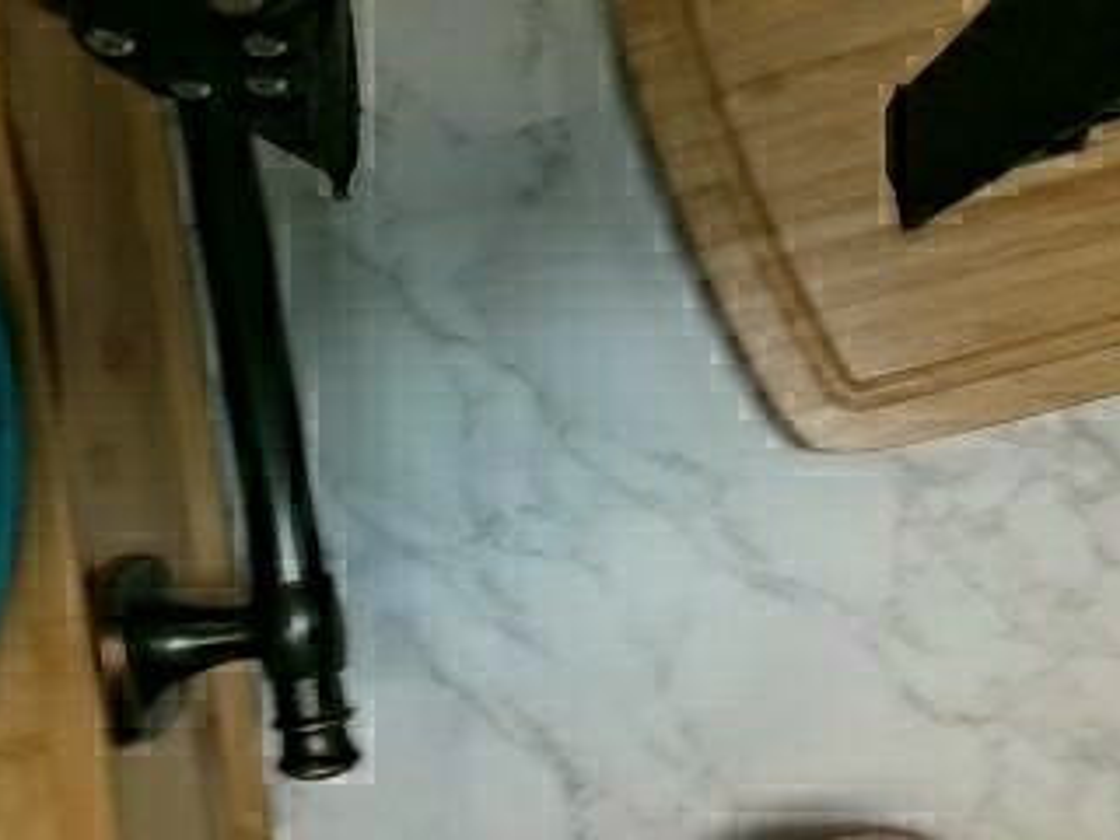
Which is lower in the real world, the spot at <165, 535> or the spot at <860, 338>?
spot at <860, 338>

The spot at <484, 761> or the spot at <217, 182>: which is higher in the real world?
spot at <217, 182>

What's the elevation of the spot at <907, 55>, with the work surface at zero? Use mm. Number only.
18

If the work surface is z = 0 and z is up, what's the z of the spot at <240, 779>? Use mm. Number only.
23

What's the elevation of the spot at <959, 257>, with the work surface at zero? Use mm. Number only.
18

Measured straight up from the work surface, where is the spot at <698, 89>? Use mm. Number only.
16

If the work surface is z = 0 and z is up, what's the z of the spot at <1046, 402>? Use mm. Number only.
18

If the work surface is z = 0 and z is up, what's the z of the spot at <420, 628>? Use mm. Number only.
0

